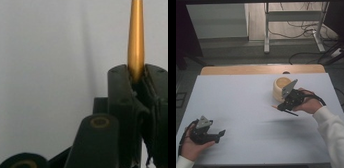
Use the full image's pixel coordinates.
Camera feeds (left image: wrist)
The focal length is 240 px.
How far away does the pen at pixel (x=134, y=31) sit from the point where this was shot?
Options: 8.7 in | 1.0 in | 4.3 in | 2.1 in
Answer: 4.3 in
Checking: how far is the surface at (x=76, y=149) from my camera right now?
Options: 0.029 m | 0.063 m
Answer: 0.063 m
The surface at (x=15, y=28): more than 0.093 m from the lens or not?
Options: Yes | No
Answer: Yes
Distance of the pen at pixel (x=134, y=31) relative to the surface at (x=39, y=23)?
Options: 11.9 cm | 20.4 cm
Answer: 11.9 cm
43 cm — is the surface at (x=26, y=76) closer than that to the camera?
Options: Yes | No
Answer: Yes
